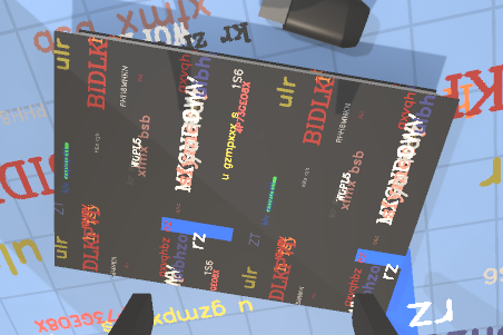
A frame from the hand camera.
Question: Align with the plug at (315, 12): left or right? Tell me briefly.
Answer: Aligning the TCP with the plug at (315, 12) requires a shift to the right.

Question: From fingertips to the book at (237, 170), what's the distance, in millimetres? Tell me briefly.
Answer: The separation between the fingertips and the book at (237, 170) measures 89 mm.

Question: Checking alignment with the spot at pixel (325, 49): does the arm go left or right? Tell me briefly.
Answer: The lateral correction needed for the spot at pixel (325, 49) is to the right.

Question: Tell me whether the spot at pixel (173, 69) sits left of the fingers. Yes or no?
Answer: yes

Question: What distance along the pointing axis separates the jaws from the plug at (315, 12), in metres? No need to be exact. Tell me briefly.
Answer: The approach depth from the fingertips to the plug at (315, 12) is about 0.10 m.

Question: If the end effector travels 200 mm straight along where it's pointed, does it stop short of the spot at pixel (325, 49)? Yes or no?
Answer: no

